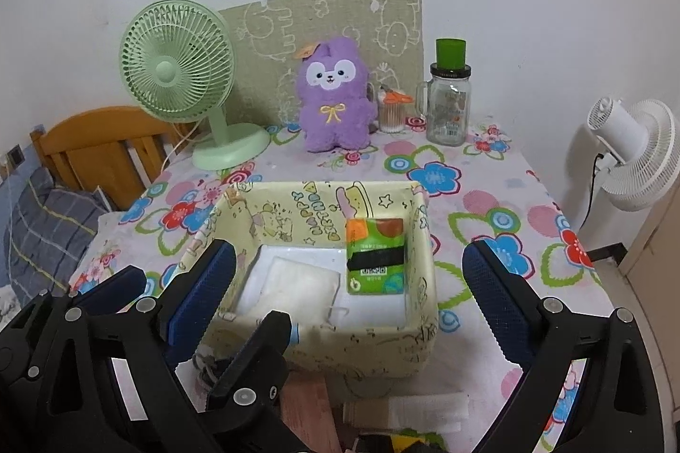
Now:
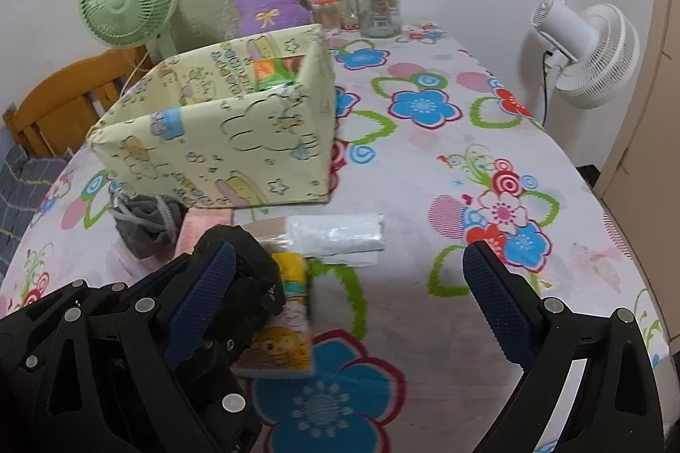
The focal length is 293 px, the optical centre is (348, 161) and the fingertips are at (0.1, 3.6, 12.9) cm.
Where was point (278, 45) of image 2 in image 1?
[370, 199]
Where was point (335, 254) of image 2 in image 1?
[429, 427]
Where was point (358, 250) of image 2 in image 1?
[447, 423]
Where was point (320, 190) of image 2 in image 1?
[417, 373]
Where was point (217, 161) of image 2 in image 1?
[326, 358]
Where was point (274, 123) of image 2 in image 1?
[399, 350]
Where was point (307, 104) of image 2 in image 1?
[433, 337]
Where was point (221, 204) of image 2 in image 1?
[315, 372]
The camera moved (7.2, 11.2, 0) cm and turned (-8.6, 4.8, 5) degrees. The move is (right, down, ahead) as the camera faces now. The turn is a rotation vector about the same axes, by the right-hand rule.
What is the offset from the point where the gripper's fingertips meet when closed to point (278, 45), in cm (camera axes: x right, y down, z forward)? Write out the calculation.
Same point in image 1: (370, 199)
Lens distortion: too large to triangulate
Depth ≈ 27.9 cm
Right of the camera ≈ -7.2 cm
Down from the camera ≈ -12.0 cm
Offset = (right, down, depth) - fingertips = (-7.2, -12.0, 27.9) - (0.1, 3.6, 12.9) = (-7.3, -15.6, 15.0) cm
If I closed now, would that point be between the fingertips? no
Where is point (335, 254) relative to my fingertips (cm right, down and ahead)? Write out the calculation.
Same point in image 1: (429, 427)
Lens distortion: too large to triangulate
Depth ≈ 18.2 cm
Right of the camera ≈ -0.8 cm
Down from the camera ≈ 6.0 cm
Offset = (right, down, depth) - fingertips = (-0.8, 6.0, 18.2) - (0.1, 3.6, 12.9) = (-0.9, 2.4, 5.3) cm
If I closed now, would that point be between the fingertips? no
